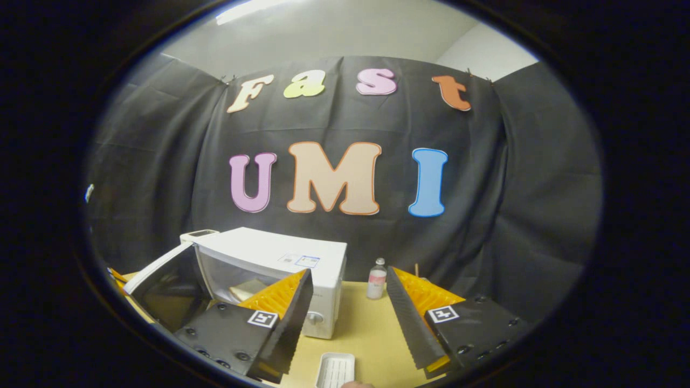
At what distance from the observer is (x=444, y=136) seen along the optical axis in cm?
61.8

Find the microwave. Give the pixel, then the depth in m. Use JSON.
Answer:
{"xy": [280, 259], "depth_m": 0.372}

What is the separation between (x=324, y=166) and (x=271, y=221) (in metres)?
0.36

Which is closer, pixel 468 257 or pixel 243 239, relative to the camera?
pixel 243 239

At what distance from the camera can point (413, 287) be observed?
0.11 m

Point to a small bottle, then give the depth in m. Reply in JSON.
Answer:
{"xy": [376, 278], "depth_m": 0.548}

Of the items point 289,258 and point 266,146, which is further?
point 266,146

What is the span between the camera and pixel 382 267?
0.57 meters

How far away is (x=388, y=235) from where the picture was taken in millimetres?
675

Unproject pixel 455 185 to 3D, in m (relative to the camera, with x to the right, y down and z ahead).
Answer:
(0.466, -0.061, 0.634)

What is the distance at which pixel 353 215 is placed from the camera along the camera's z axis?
0.68m

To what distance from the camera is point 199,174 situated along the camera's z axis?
749 millimetres

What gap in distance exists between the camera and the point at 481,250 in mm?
642

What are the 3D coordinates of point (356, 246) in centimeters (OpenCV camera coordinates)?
(4.2, 22.7, 68.8)

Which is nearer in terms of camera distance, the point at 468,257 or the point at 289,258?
the point at 289,258

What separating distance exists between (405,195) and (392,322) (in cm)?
54.0

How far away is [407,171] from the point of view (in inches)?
25.76

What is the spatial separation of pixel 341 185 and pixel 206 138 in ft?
3.06

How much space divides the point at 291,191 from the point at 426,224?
0.59 meters
